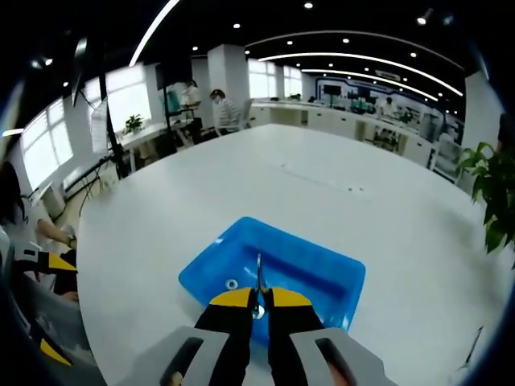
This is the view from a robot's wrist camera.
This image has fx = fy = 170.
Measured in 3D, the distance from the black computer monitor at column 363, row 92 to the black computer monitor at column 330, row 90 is one hundred nine centimetres.
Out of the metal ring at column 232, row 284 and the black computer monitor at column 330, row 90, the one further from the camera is the black computer monitor.
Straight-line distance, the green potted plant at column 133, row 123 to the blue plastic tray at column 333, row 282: three hundred eighteen centimetres.
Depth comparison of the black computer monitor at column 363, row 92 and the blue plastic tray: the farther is the black computer monitor.
